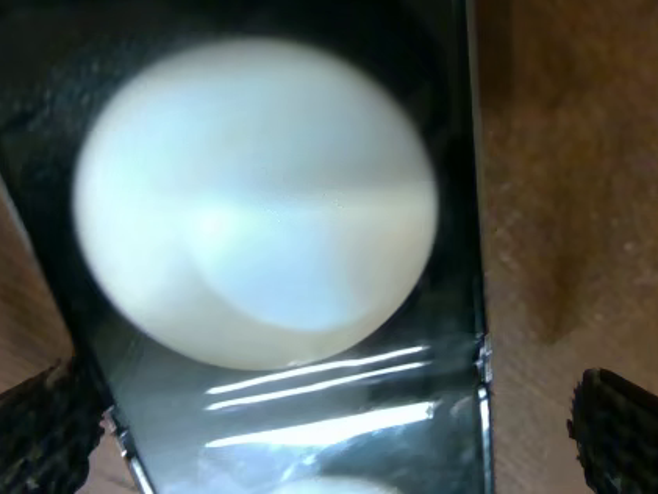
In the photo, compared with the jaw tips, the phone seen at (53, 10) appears higher.
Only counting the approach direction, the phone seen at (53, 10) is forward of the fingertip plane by 0.6 centimeters.
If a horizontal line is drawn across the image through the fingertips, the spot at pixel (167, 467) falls below it.
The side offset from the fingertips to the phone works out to 4.1 centimeters to the left.
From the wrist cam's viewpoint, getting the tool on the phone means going up.
